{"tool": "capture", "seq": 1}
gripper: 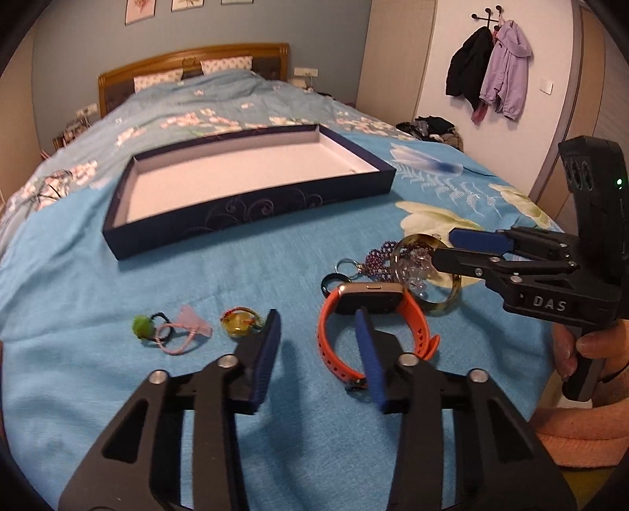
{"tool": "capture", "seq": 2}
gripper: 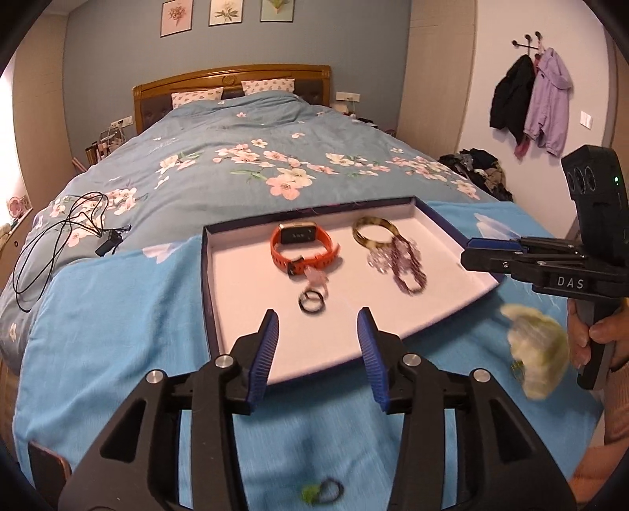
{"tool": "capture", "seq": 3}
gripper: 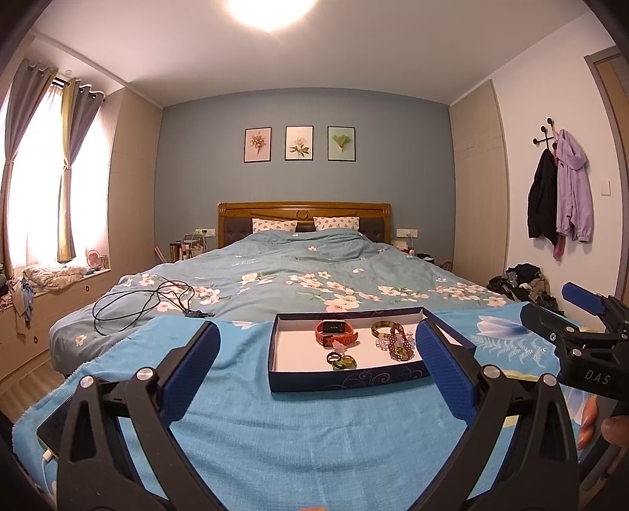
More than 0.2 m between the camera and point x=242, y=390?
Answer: yes
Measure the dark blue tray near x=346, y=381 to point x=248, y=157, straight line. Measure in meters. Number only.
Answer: 2.57
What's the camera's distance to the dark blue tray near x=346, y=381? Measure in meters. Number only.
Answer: 0.27
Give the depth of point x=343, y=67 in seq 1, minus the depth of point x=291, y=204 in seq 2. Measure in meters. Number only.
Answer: 1.53
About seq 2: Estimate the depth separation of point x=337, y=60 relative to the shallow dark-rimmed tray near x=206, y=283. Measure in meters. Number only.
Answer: 1.56
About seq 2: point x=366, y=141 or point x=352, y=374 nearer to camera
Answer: point x=352, y=374
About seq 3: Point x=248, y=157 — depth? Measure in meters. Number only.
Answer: 2.40
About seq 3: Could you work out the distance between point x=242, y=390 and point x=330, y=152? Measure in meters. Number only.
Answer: 2.50
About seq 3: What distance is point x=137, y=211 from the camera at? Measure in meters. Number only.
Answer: 2.12
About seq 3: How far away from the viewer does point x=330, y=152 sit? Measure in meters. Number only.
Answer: 2.41
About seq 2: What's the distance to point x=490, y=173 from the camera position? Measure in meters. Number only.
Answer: 1.30
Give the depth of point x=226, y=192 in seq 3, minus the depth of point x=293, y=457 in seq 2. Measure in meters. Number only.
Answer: 2.34
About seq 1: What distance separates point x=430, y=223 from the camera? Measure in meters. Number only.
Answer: 0.24
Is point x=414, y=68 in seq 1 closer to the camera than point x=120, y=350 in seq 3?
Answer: no
